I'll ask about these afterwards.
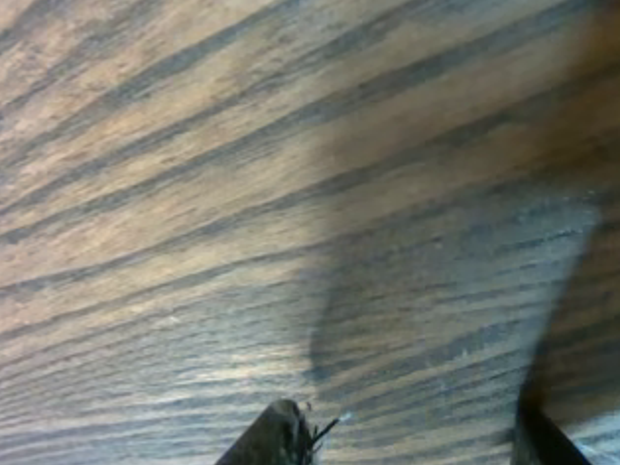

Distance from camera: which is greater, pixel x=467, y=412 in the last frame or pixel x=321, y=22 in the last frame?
pixel x=467, y=412 in the last frame
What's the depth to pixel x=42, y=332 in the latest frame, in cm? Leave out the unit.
13.8
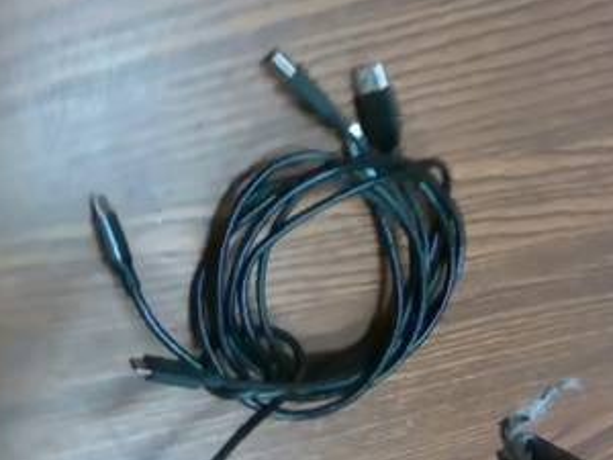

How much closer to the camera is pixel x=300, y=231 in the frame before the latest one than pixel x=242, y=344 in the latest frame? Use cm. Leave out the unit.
22.2
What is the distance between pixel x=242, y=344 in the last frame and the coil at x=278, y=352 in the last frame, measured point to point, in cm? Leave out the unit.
1.9
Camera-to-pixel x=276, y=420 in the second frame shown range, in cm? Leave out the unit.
33.3
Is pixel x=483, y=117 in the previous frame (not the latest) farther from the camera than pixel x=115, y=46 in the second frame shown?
No
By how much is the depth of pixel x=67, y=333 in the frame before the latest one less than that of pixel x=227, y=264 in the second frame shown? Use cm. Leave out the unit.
17.5
